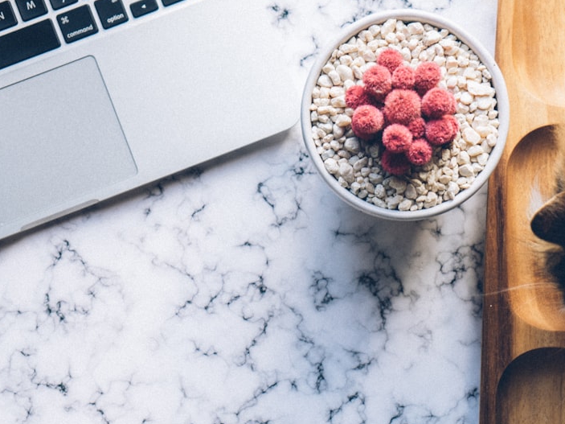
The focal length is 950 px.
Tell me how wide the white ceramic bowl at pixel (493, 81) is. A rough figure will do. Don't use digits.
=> One hundred fifteen millimetres.
